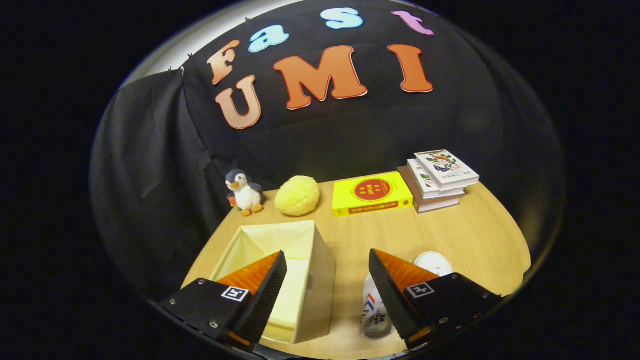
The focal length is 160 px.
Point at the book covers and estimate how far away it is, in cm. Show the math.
Location: (372, 192)
Edges: (332, 199), (408, 187)
Apparent size = sqrt((408 - 332)**2 + (199 - 187)**2) = 77 px
Real size ~ 25.2 cm
Depth = focal length * real size / apparent size = 160 * 25.2 / 77 = 52.4 cm
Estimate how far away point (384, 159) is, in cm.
70.7
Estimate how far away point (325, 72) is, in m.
0.524
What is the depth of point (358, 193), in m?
0.528
